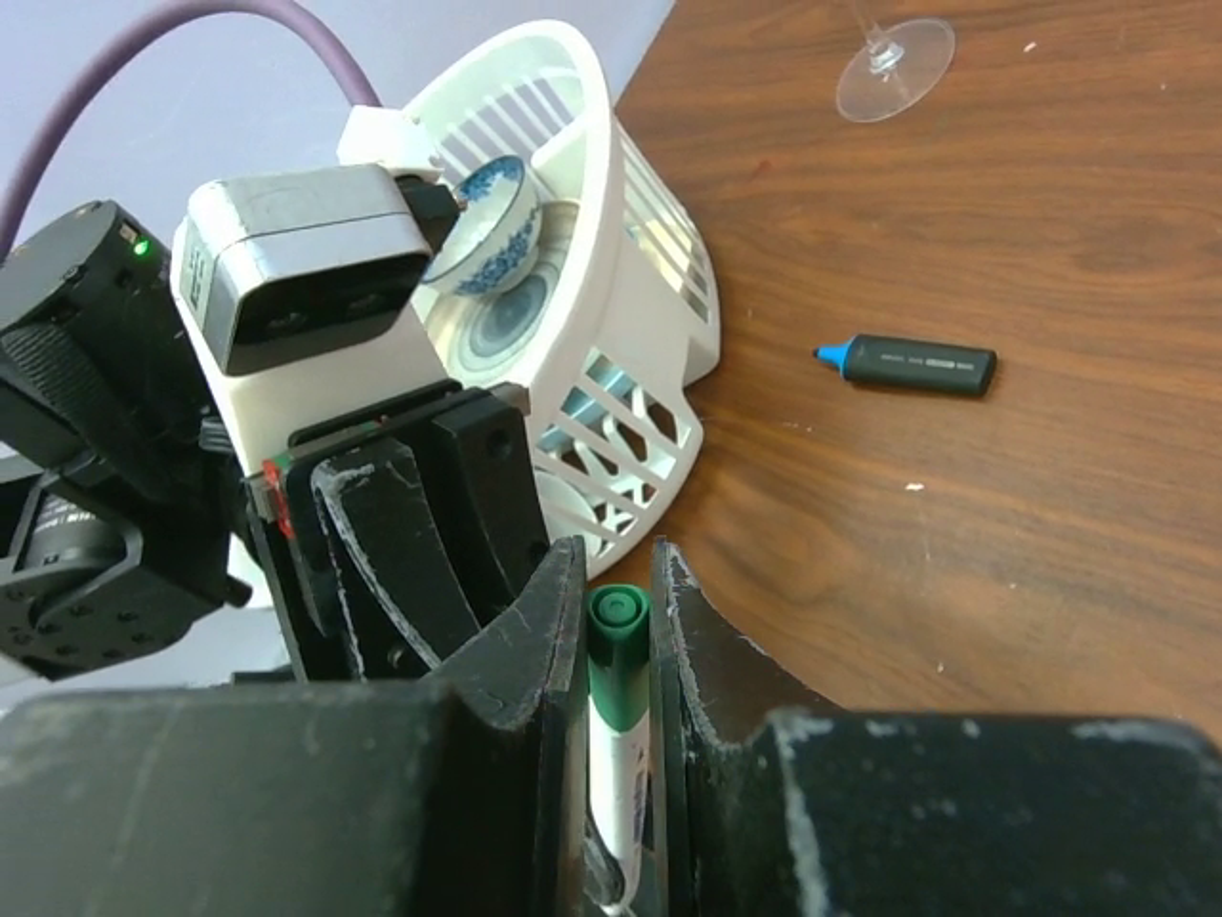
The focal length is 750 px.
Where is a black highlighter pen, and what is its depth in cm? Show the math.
Pixel: (875, 362)
Endpoints: (815, 352), (992, 374)
Span in the image = sqrt((992 - 815)**2 + (374 - 352)**2) = 178 px
Actual span ~ 9.5 cm
Depth = focal length * actual span / span in the image = 750 * 9.5 / 178 = 40.0 cm
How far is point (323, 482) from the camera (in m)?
0.168
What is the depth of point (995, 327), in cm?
37.3
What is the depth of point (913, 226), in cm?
43.0
